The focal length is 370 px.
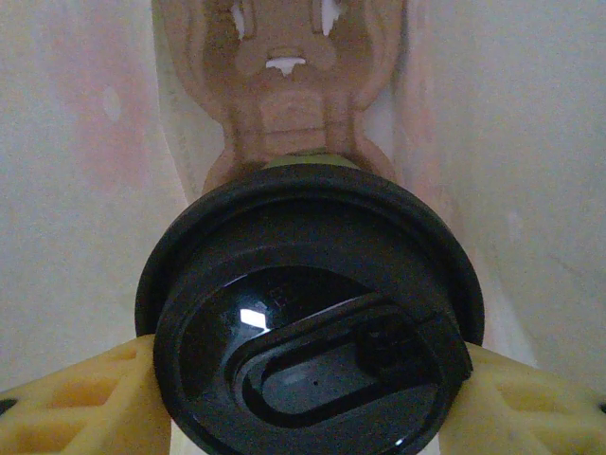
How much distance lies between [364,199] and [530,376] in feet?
0.16

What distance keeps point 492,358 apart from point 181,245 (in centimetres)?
7.3

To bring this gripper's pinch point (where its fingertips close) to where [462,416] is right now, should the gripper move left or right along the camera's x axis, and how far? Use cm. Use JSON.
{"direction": "right", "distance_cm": 3.3}

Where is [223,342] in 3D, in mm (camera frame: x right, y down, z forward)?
(-15, 23, 73)

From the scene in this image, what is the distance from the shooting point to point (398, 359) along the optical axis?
0.07 meters

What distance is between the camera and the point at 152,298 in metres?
0.09

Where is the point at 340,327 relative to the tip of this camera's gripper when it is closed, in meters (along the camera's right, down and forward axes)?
(0.006, -0.014, -0.022)

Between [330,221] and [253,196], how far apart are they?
0.02m

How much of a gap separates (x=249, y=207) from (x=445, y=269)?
1.83 inches

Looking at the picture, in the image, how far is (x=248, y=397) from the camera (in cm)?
7.7

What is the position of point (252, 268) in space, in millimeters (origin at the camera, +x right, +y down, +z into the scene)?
(-9, 8, 69)

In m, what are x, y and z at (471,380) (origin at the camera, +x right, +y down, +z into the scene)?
(0.034, 0.031, 0.075)

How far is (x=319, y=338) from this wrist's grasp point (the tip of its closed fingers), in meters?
0.02

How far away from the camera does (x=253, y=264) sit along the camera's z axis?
6.9cm

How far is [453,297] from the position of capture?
0.09 meters

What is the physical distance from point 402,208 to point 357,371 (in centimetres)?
3.5

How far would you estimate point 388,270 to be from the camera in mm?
68

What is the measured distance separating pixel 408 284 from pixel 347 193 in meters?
0.02

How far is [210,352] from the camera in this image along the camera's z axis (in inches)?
2.90

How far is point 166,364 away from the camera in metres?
0.07

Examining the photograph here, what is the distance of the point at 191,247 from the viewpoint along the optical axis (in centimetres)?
8.3
